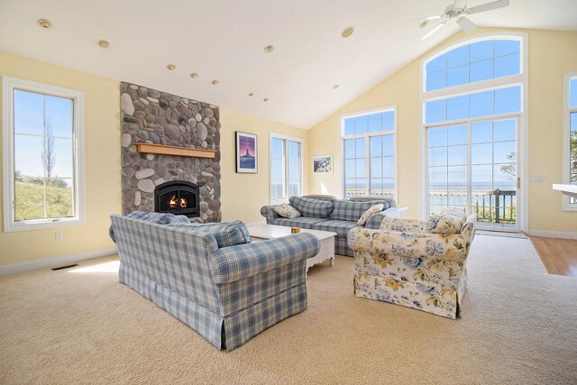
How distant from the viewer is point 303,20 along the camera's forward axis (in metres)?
4.20

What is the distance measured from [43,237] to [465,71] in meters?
7.84

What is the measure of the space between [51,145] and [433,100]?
698 cm

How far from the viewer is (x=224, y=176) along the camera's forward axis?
5949 mm

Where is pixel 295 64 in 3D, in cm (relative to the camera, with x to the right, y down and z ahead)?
(12, -231, 518)

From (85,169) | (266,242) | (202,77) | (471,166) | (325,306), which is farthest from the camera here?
(471,166)

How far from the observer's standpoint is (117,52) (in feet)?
12.6

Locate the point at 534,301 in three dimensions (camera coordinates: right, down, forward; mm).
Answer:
(2169, 963, 2531)

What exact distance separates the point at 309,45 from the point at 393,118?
302 cm

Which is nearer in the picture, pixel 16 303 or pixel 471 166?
pixel 16 303

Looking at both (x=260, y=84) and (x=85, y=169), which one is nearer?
(x=85, y=169)

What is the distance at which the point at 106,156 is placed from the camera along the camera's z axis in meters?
4.25

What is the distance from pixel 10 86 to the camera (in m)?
3.47

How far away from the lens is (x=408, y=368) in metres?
1.68

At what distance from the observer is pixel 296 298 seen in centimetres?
234

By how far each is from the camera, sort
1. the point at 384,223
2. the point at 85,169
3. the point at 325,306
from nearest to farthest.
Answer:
1. the point at 325,306
2. the point at 384,223
3. the point at 85,169

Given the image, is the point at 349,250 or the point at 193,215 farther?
the point at 193,215

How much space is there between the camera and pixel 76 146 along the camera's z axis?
13.2ft

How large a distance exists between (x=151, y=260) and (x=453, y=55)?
687 cm

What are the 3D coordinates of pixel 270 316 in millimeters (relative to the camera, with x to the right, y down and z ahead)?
(-137, 916, 2127)

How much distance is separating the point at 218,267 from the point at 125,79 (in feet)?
13.2

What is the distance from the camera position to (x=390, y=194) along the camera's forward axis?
6.90m

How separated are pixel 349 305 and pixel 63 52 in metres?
4.51
